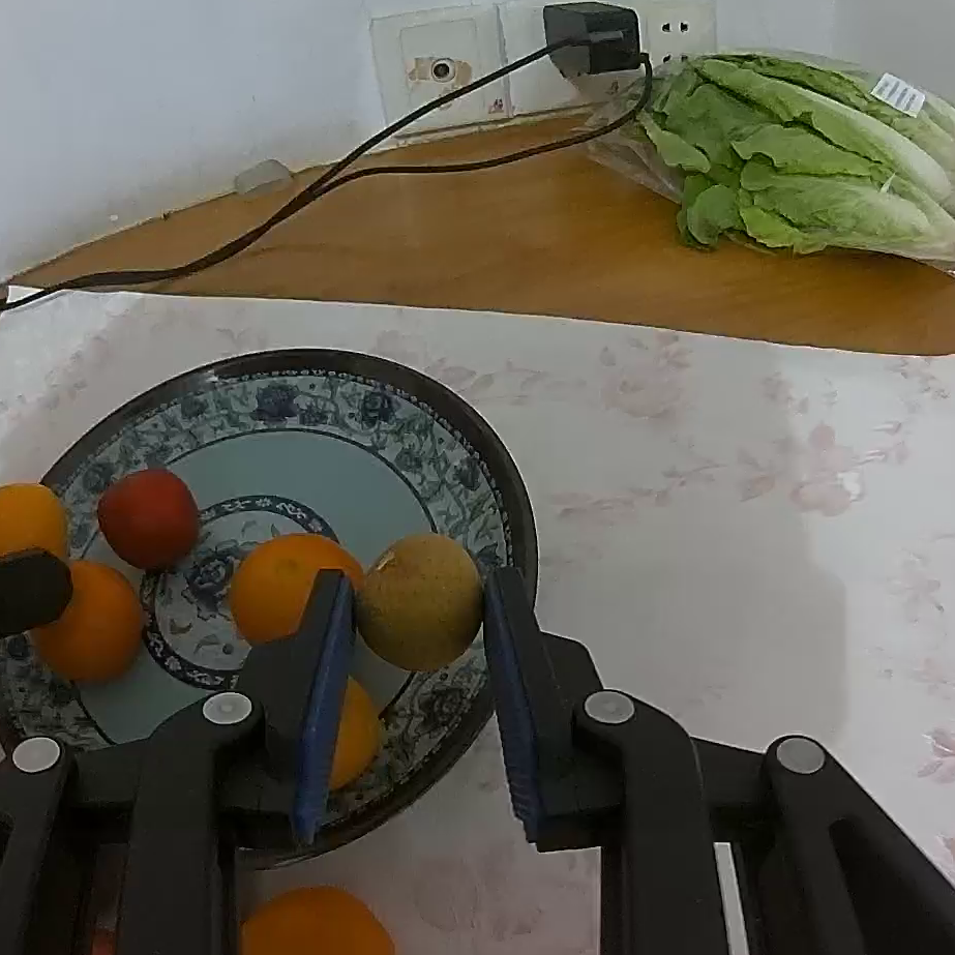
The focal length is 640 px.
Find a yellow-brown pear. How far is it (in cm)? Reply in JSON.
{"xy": [421, 598], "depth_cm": 11.4}
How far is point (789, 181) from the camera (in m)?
0.262
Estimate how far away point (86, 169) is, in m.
0.368
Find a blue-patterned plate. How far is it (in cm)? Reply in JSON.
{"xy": [421, 422], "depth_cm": 20.6}
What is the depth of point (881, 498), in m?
0.168
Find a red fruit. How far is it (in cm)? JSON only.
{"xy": [146, 514], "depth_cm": 17.4}
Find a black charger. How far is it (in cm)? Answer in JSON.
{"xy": [592, 38], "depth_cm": 31.5}
